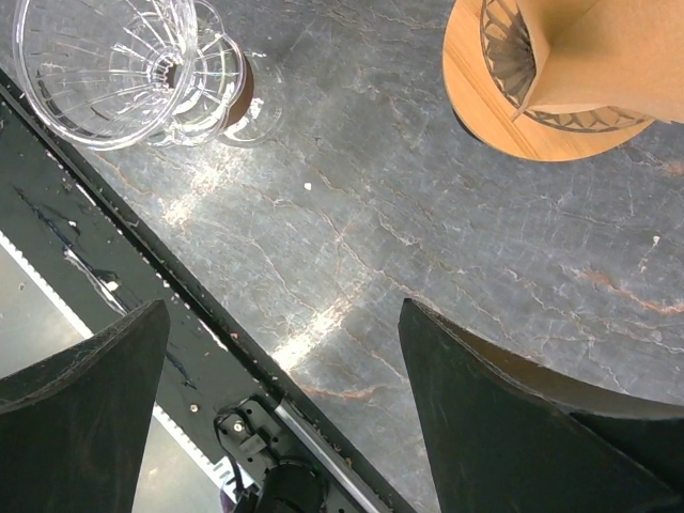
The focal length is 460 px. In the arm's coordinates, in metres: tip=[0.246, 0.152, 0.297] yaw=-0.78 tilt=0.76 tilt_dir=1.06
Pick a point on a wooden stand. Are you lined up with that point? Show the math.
Wooden stand: pixel (479, 96)
Going straight down, the gripper lands at: (362, 228)
Gap right in the image ≈ 0.075 m
Gap up in the image ≈ 0.087 m
Image right, in the arm's axes = (cos(yaw), sin(yaw)) = (cos(-0.78), sin(-0.78)) = (0.711, -0.703)
Image up, in the arm's axes = (-sin(yaw), cos(yaw)) = (0.703, 0.711)
Move = gap right × image right + gap up × image up = 0.075 × (0.711, -0.703) + 0.087 × (0.703, 0.711) = (0.114, 0.009) m
Goal = tip + move = (0.246, 0.152) + (0.114, 0.009) = (0.360, 0.161) m
Distance to move = √(0.114² + 0.009²) = 0.114 m
Lined up (within 0.02 m)? 0.114 ≥ 0.02, so no
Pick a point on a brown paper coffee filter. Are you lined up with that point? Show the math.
Brown paper coffee filter: pixel (650, 53)
Going straight down, the gripper lands at: (362, 228)
Gap right in the image ≈ 0.143 m
Gap up in the image ≈ 0.098 m
Image right, in the arm's axes = (cos(yaw), sin(yaw)) = (cos(-0.78), sin(-0.78)) = (0.711, -0.703)
Image up, in the arm's axes = (-sin(yaw), cos(yaw)) = (0.703, 0.711)
Move = gap right × image right + gap up × image up = 0.143 × (0.711, -0.703) + 0.098 × (0.703, 0.711) = (0.171, -0.031) m
Goal = tip + move = (0.246, 0.152) + (0.171, -0.031) = (0.417, 0.121) m
Distance to move = √(0.171² + (-0.031)²) = 0.174 m
Lined up (within 0.02 m)? 0.174 ≥ 0.02, so no
